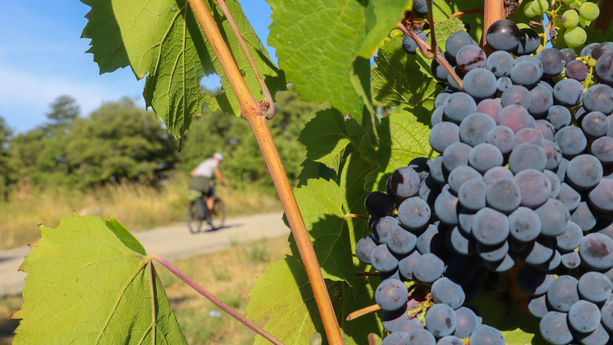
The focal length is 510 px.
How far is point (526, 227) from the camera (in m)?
0.177
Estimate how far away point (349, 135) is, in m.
0.323
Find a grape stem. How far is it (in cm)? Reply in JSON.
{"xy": [428, 53], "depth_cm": 20.4}
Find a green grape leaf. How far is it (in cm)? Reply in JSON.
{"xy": [327, 227], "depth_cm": 28.1}
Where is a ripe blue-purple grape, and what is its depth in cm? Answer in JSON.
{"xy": [447, 207], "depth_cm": 19.4}
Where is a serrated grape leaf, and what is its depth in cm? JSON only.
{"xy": [92, 288], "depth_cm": 26.7}
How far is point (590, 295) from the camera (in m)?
0.198
